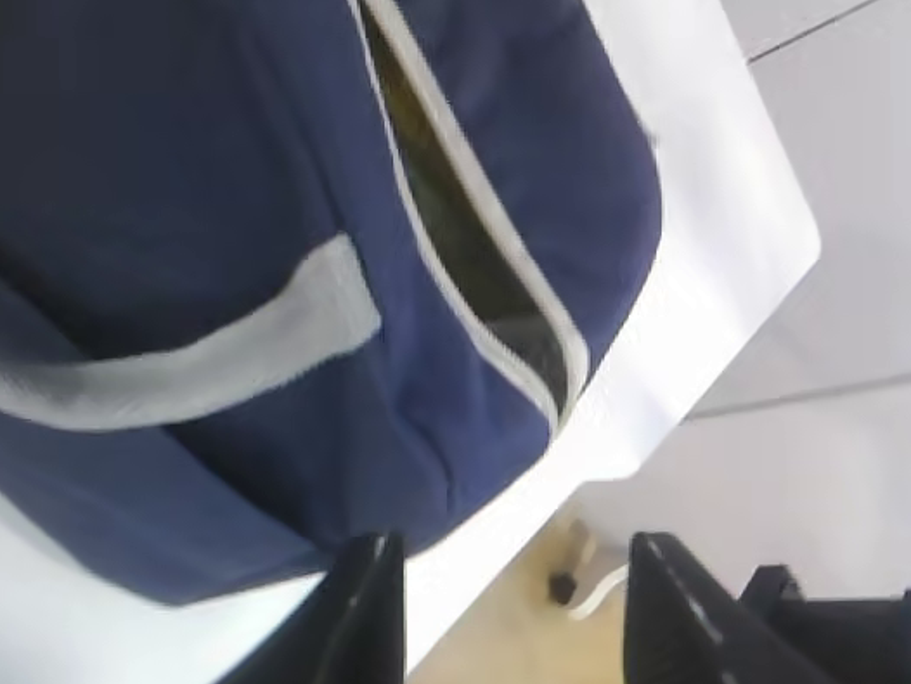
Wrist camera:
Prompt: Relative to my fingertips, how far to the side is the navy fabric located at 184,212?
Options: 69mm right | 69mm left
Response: 69mm left

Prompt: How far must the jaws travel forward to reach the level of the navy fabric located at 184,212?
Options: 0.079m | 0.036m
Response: 0.079m

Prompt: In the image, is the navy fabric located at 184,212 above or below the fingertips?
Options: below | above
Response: above

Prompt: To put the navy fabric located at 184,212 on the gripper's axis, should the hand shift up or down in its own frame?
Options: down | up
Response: up

